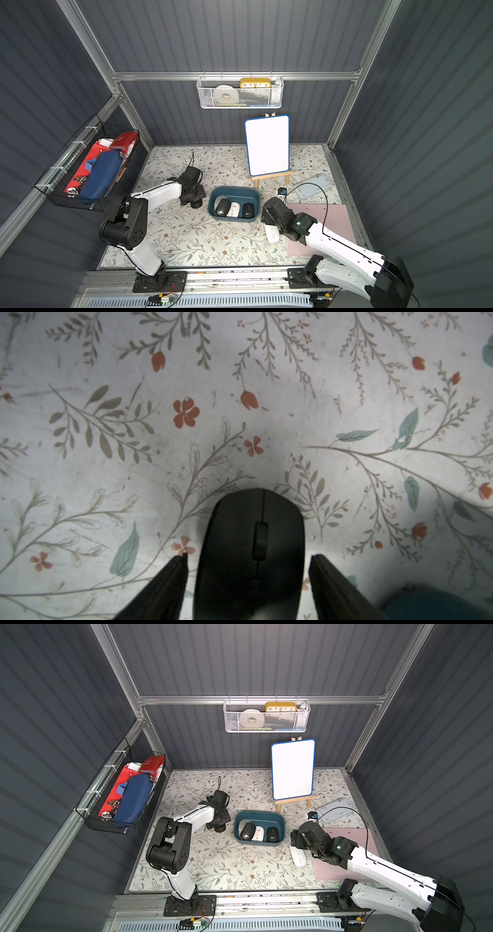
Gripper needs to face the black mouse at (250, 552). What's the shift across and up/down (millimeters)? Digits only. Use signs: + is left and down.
(-2, -12)
